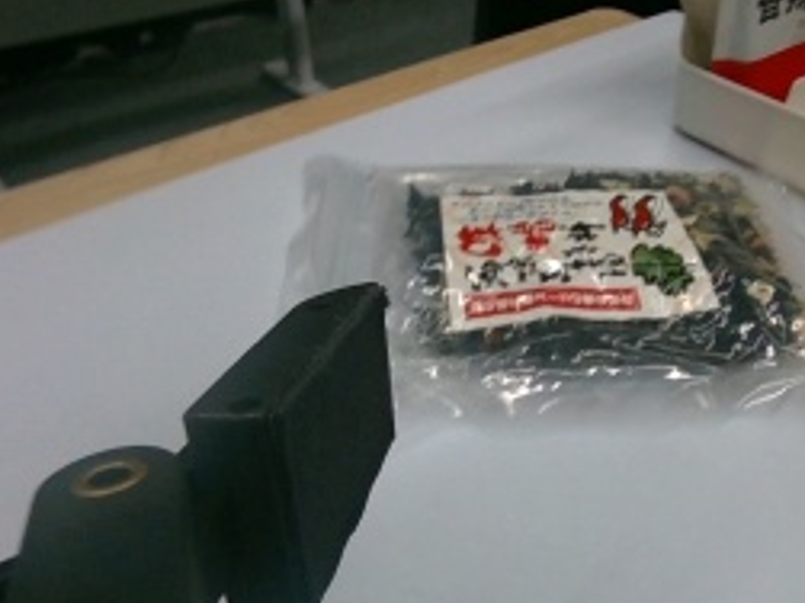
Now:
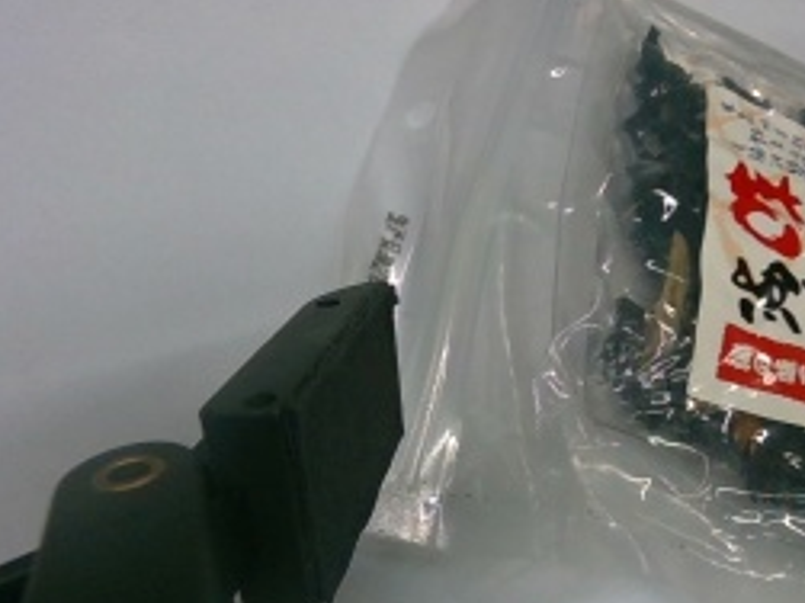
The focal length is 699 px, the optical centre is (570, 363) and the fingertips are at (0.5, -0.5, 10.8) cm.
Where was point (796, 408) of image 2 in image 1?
[512, 317]
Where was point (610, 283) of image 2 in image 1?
[409, 304]
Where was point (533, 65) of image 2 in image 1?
[346, 226]
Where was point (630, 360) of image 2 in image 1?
[423, 330]
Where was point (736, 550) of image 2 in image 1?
[500, 387]
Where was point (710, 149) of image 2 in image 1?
[445, 226]
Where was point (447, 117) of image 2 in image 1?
[311, 266]
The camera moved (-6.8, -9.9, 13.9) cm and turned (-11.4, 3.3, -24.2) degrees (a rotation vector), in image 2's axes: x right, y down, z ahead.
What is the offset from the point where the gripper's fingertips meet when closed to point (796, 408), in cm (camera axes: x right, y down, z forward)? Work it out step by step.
Same point in image 1: (512, 317)
Lens distortion: small
Corrected for the turn = (512, 317) rotated by (11.4, -3.3, 24.2) degrees = (524, 147)
Shift in x = 524 - 796 = -272 px
Pixels from centre = 524 - 570 = -46 px
Depth = (focal length * move right - pixels from centre * move ahead) / shift = (699 * (-6.8) - (-46) * 13.9) / (-272) = (-4753.2 - (-639.4)) / (-272) = -4113.8 / (-272) = 15.1 cm
Right of the camera = (x - centre x) * depth / focal length = (796 - 570) * 15.1 / 699 = 4.9 cm
Down from the camera = (y - centre y) * depth / focal length = (408 - 363) * 15.1 / 699 = 1.0 cm
From the fingertips = (right, down, depth) - fingertips = (4.9, 1.0, 15.1) - (0.5, -0.5, 10.8) = (4.4, 1.5, 4.3) cm
Between the fingers? no
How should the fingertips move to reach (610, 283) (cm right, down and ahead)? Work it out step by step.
Same point in image 1: (409, 304)
Lens distortion: small
Corrected for the turn = (409, 304) rotated by (11.4, -3.3, 24.2) degrees = (430, 87)
Shift in y = 87 - 283 = -196 px
Pixels from centre = 87 - 363 = -276 px
Depth = (focal length * move down - pixels from centre * move ahead) / shift = (699 * (-9.9) - (-276) * 13.9) / (-196) = (-6920.1 - (-3836.4)) / (-196) = -3083.7 / (-196) = 15.7 cm
Right of the camera = (x - centre x) * depth / focal length = (610 - 570) * 15.7 / 699 = 0.9 cm
Down from the camera = (y - centre y) * depth / focal length = (283 - 363) * 15.7 / 699 = -1.8 cm
From the fingertips = (right, down, depth) - fingertips = (0.9, -1.8, 15.7) - (0.5, -0.5, 10.8) = (0.4, -1.3, 4.9) cm
Between the fingers? no
